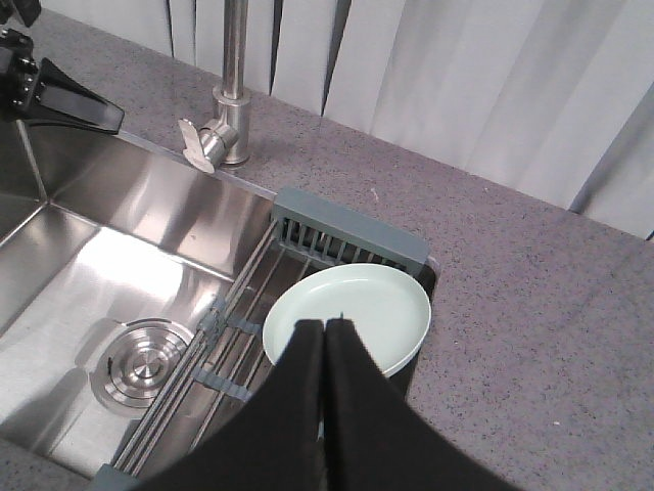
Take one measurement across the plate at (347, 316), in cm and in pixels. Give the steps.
Physical size ≈ 18.0 cm
Edge pixels: (272, 308), (429, 325)
Size in pixels = sqrt((429 - 272)^2 + (325 - 308)^2) = 158 px
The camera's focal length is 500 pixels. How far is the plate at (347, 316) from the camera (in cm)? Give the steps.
Depth = focal length * physical size / size in pixels = 500 * 18.0 / 158 = 57.0 cm
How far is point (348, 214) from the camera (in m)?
0.605
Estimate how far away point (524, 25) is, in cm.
54.5
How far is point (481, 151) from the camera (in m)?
0.674
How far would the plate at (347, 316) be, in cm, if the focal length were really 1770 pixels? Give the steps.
Depth = focal length * physical size / size in pixels = 1770 * 18.0 / 158 = 201.6 cm
